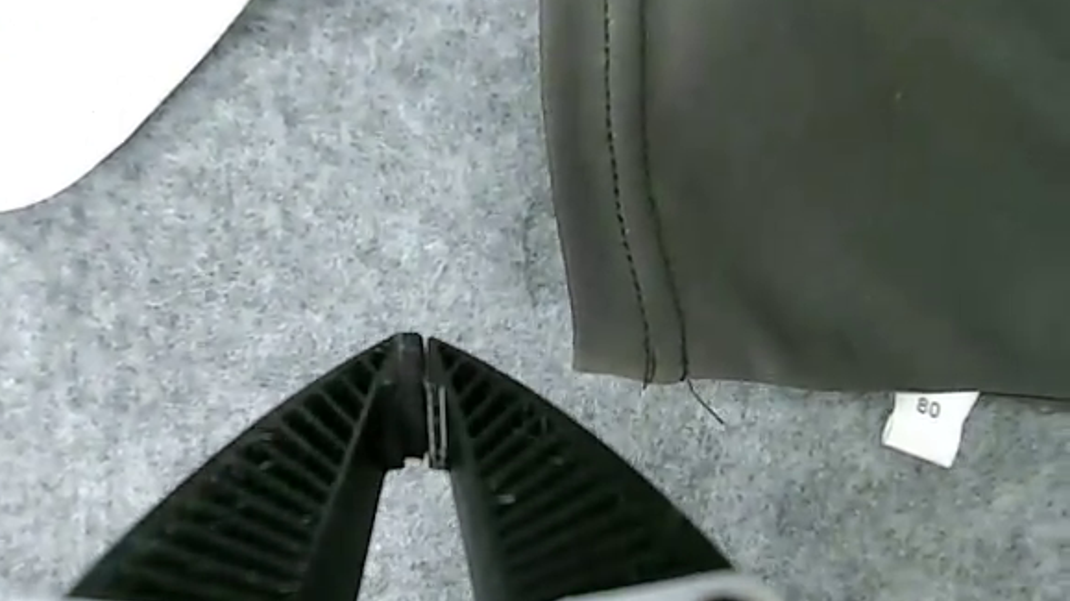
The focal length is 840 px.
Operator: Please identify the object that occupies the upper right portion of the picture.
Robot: Dark grey-green stitched fabric
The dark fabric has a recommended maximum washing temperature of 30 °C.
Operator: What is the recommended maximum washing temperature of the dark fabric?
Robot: 30 °C
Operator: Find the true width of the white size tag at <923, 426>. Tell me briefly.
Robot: The white size tag at <923, 426> is approximately 0.6in in width.
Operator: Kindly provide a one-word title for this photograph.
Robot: Textiles
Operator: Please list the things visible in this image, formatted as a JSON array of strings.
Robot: ["black ribbed gripper fingers", "dark stitched fabric", "small white tag", "white object with a curved edge", "grey felt-like surface"]
